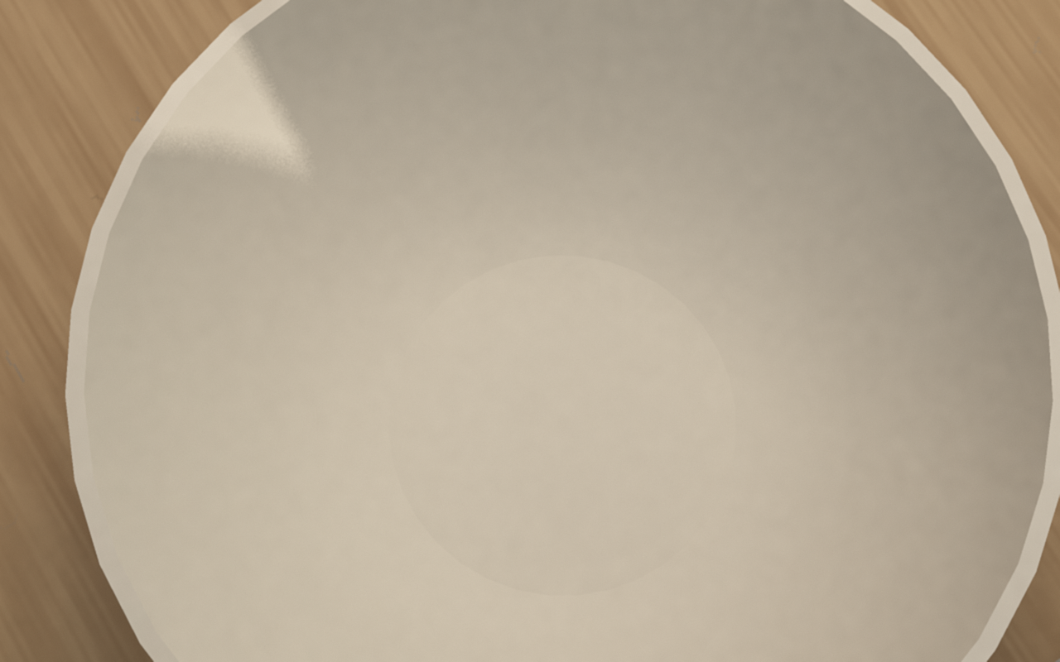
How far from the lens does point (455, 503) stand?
35.1cm

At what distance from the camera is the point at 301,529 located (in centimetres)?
34.1

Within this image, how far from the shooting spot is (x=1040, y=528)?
296 mm

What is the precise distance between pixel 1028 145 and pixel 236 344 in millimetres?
161

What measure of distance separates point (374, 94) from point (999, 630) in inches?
5.75

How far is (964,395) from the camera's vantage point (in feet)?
1.069

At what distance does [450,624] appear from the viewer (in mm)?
343

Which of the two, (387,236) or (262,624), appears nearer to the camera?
(262,624)

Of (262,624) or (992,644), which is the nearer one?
(992,644)

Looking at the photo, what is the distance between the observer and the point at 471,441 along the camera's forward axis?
0.354 meters

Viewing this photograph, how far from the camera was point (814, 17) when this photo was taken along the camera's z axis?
0.326 m

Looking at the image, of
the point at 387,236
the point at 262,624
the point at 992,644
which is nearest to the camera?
the point at 992,644

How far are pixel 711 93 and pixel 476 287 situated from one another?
58mm

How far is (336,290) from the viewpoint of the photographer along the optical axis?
354 mm

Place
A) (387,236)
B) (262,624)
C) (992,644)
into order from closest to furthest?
1. (992,644)
2. (262,624)
3. (387,236)

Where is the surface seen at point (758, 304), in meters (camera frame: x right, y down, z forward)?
(0.044, -0.005, 0.358)

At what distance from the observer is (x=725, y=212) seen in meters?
0.357

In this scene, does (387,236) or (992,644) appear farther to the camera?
(387,236)

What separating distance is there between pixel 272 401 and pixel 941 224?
125 mm

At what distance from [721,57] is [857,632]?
0.349ft

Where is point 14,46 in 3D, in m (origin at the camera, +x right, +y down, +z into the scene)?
(-0.104, -0.057, 0.378)

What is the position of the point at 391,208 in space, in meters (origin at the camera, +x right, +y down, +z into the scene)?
(-0.026, -0.023, 0.356)

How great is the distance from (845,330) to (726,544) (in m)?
0.046
